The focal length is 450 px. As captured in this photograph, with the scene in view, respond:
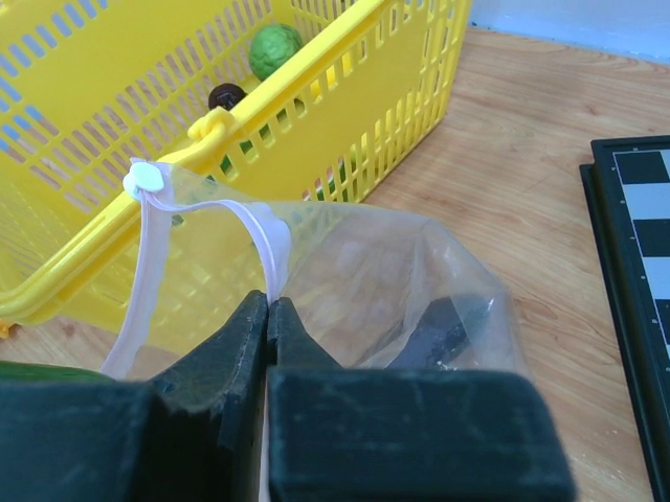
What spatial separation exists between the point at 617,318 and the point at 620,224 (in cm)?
7.8

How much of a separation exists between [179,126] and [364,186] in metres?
0.267

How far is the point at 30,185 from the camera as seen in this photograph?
449 mm

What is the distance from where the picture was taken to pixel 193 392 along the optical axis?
0.231 ft

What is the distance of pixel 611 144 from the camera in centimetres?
43.4

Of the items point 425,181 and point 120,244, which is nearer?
point 120,244

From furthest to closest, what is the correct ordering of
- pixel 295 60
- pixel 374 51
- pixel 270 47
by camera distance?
pixel 270 47, pixel 374 51, pixel 295 60

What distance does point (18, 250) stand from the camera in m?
0.276

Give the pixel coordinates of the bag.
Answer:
(393, 288)

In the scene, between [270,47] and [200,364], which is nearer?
[200,364]

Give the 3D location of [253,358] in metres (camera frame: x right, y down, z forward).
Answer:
(-0.017, 0.023, 0.093)

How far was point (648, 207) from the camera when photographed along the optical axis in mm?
400

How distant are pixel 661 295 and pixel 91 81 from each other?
552 millimetres

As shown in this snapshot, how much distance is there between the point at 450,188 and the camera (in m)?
0.483

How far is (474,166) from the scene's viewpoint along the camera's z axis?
491 mm

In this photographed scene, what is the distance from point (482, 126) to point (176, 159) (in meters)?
0.390

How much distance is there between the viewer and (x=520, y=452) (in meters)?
0.032

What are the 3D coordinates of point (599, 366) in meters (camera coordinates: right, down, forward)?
(0.210, 0.093, 0.382)
